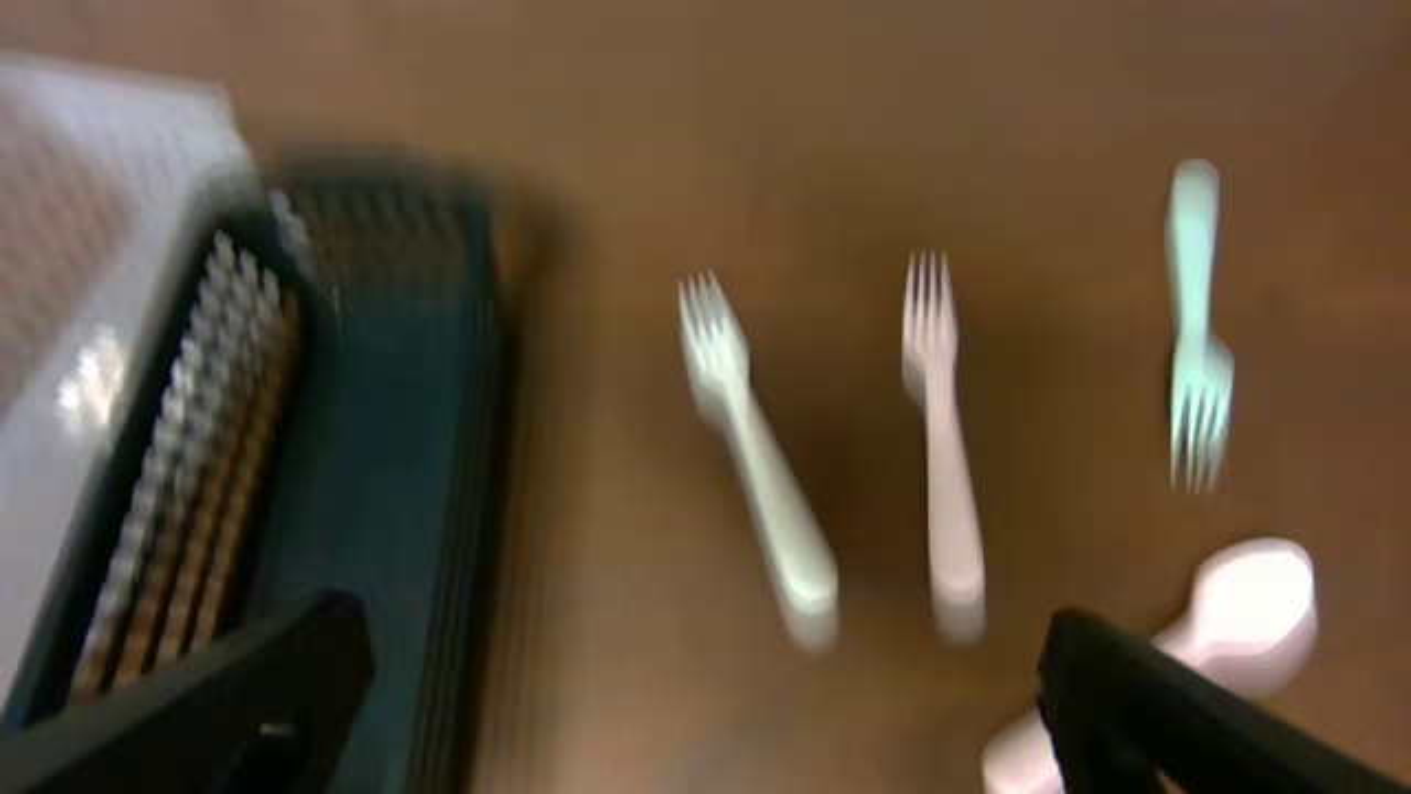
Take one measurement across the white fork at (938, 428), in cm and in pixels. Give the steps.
Physical size ≈ 18.9 cm
Endpoints: (919, 256), (963, 639)
Size in pixels = √((963 - 919)² + (639 - 256)²) = 386 px
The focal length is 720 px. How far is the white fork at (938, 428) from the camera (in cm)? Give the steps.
Depth = focal length × physical size / size in pixels = 720 × 18.9 / 386 = 35.3 cm
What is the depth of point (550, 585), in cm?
31.2
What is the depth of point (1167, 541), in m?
0.307
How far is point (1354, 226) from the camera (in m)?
0.369
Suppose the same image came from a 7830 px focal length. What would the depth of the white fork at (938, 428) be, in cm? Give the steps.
Depth = focal length × physical size / size in pixels = 7830 × 18.9 / 386 = 383.4 cm
